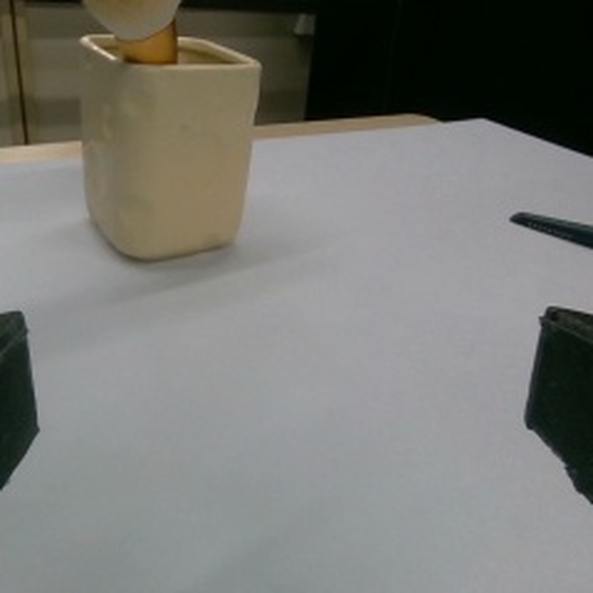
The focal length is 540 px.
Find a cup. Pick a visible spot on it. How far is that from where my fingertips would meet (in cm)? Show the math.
Where the fingertips would meet: pixel (274, 332), depth ≈ 11.4 cm
Cup: pixel (166, 114), depth ≈ 26.2 cm
Ahead = object depth − fingertip depth = 26.2 − 11.4 = 14.8 cm
Right of the fingertips ≈ -4.0 cm
Down from the fingertips ≈ -9.6 cm
Total distance = √(ahead² + right² + down²) = √(14.8² + (-4.0)² + (-9.6)²) = 18.1 cm
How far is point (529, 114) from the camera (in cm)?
116.2
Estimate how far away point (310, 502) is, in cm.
18.9
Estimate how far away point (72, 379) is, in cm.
22.7
